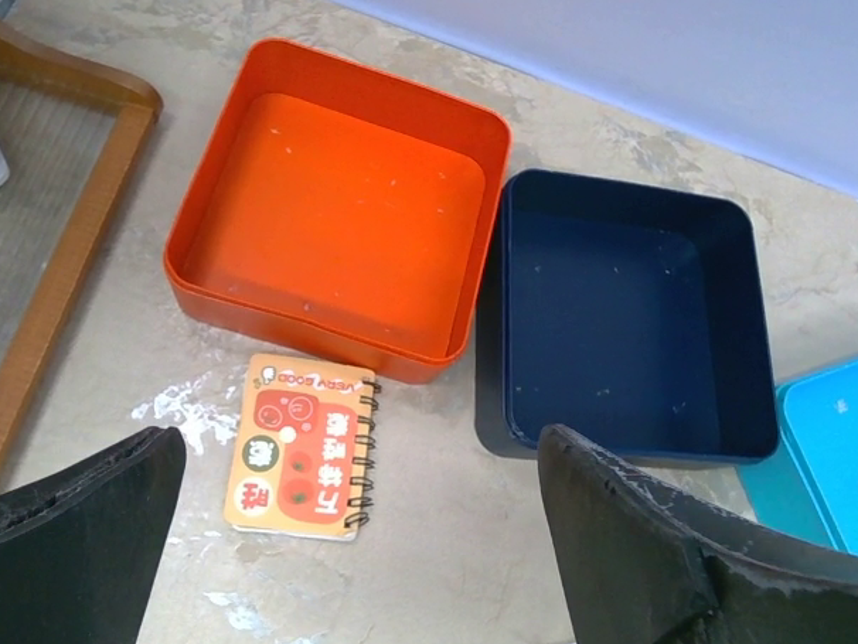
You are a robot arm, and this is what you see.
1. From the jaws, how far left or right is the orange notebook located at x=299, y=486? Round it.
left by 0.05 meters
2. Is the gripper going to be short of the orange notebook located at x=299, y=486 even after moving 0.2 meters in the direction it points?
no
